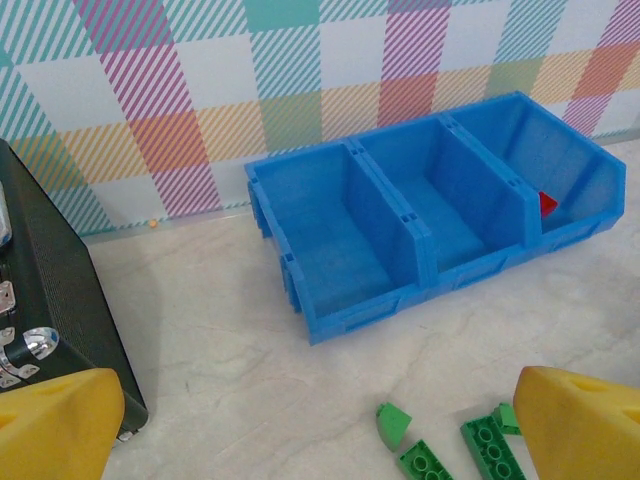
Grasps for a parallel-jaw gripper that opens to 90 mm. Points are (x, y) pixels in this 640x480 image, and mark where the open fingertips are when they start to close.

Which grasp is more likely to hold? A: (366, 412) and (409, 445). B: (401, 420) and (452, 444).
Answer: A

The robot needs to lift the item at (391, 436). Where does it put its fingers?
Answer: [[364, 415], [412, 442]]

